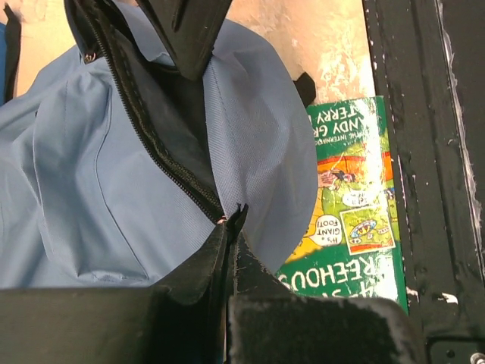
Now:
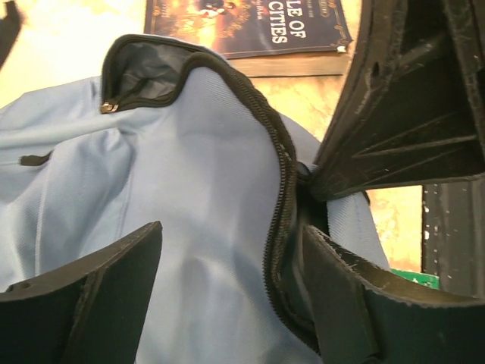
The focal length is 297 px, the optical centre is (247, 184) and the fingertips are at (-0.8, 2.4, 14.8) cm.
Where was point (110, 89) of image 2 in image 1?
[85, 43]
